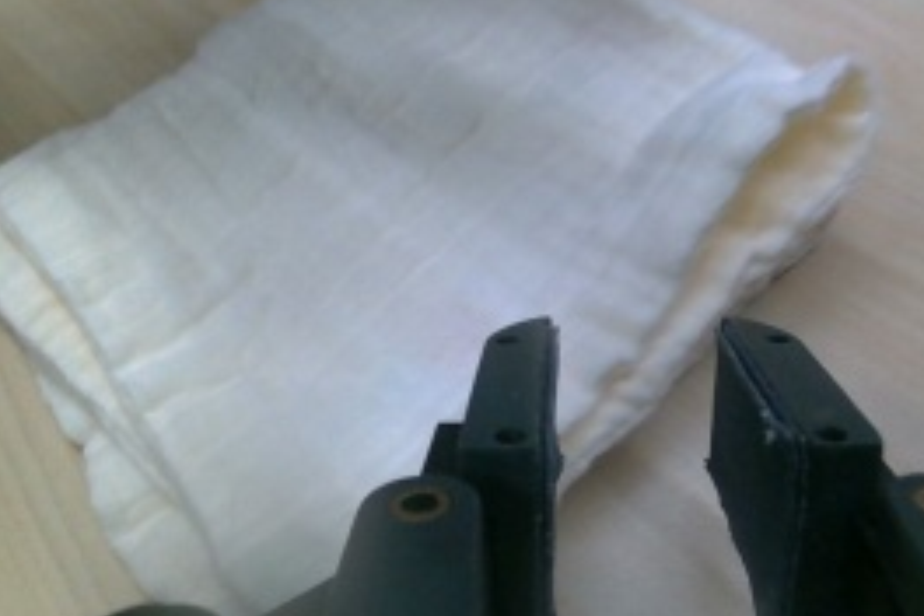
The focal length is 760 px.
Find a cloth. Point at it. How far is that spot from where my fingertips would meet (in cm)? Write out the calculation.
Where the fingertips would meet: at (629, 379), depth ≈ 11.2 cm
Cloth: at (439, 155), depth ≈ 15.3 cm
Forward = object depth − fingertip depth = 15.3 − 11.2 = 4.1 cm
Right of the fingertips ≈ -3.5 cm
Down from the fingertips ≈ -4.3 cm
Total distance = √(forward² + right² + down²) = √(4.1² + (-3.5)² + (-4.3)²) = 6.9 cm
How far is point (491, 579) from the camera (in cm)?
7.2
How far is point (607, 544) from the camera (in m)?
0.13
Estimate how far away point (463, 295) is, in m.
0.14
